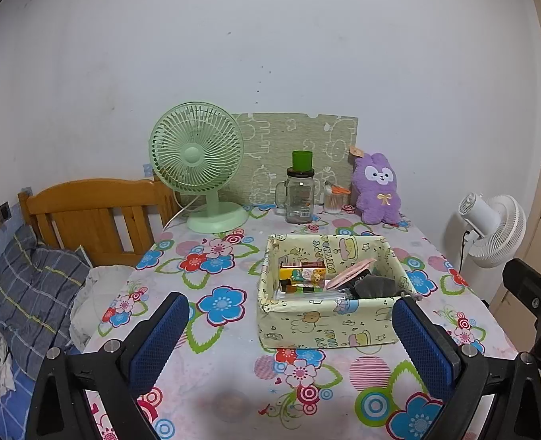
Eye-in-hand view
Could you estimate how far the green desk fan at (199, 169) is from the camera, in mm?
498
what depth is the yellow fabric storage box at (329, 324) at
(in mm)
266
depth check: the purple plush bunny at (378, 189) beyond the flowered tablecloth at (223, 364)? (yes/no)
Yes.
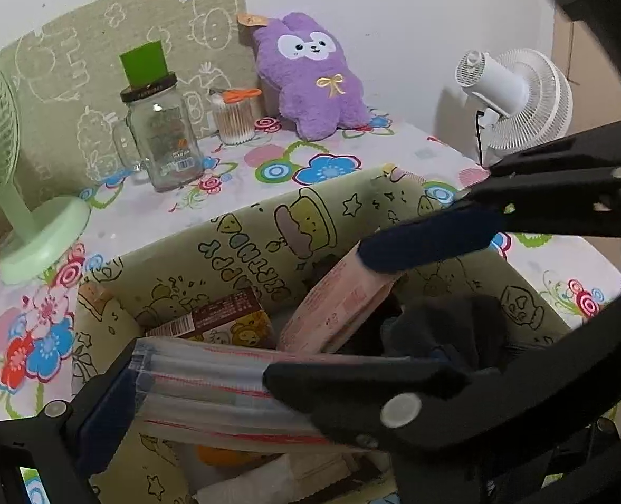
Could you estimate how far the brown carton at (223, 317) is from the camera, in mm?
165
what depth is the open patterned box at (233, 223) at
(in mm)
166
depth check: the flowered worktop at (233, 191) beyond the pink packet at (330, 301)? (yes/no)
Yes.
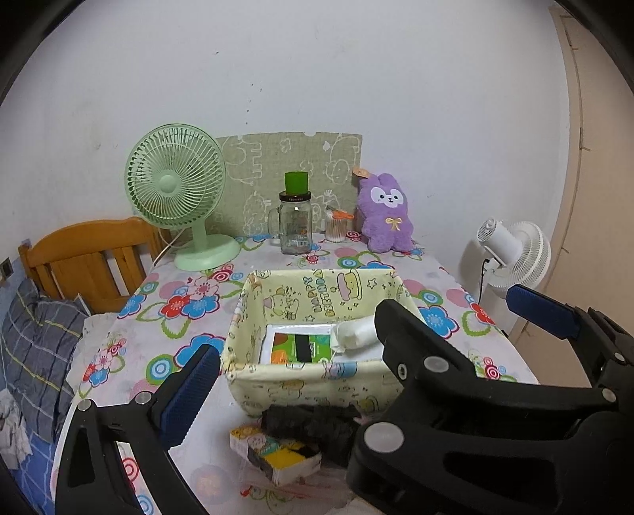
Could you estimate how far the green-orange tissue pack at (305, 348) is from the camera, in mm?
284
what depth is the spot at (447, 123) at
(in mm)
555
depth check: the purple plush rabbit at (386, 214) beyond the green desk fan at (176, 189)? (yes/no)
Yes.
